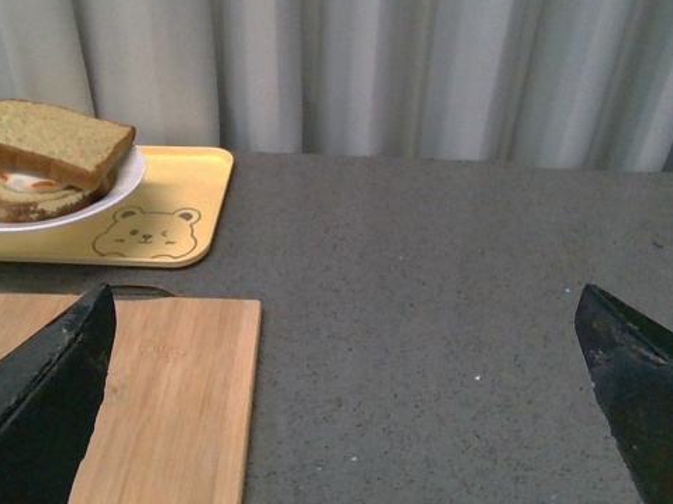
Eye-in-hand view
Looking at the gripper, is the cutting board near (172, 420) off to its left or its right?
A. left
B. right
A. left
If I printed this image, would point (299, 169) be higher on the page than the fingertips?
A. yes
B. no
A. yes
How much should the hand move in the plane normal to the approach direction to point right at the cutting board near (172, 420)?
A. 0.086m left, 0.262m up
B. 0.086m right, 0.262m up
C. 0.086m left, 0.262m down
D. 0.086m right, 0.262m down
C. 0.086m left, 0.262m down
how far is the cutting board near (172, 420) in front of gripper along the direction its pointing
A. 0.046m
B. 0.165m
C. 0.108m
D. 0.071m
B. 0.165m
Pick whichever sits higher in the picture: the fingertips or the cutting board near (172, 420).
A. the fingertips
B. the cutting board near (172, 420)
A. the fingertips
